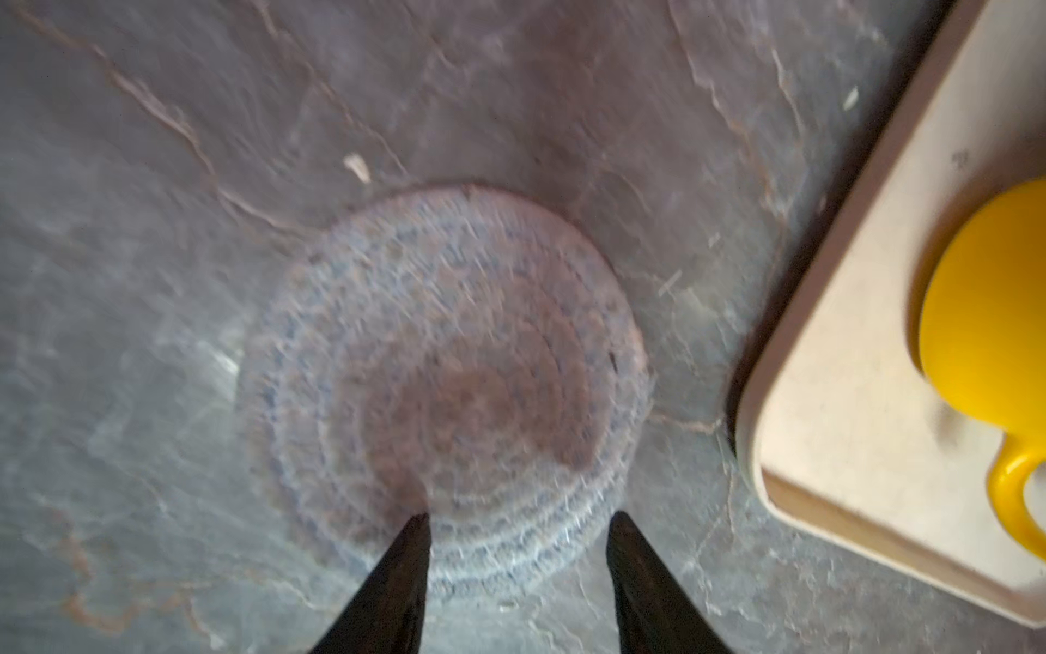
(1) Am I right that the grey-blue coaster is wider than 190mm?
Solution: No.
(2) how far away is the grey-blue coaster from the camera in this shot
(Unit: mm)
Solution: 98mm.
